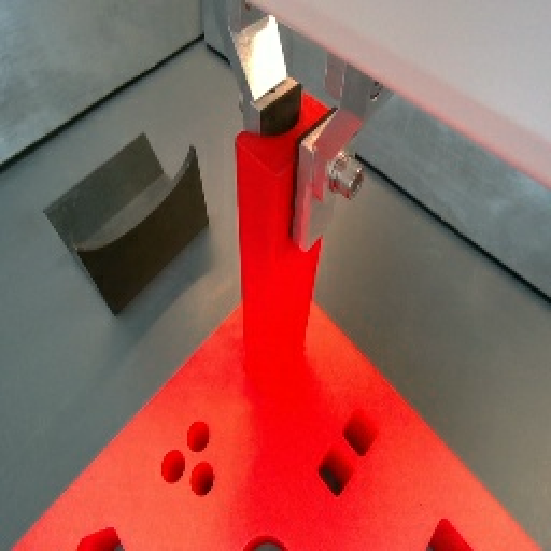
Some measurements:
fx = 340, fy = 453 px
Of the point at x=345, y=382 and the point at x=366, y=175, the more distant from the viewpoint is the point at x=366, y=175.
Of the point at x=521, y=481 and the point at x=171, y=136, the more distant from the viewpoint is the point at x=171, y=136.
Of the point at x=375, y=509 and the point at x=218, y=304, the more distant from the viewpoint is the point at x=218, y=304.
The 3D distance between the point at x=171, y=136 and the point at x=521, y=481 comes to 43.5 centimeters.
Judging by eye, the point at x=82, y=366 is 29.3 centimeters from the camera.
The vector from the point at x=218, y=304 to the point at x=366, y=175 has a length of 20.8 centimeters.
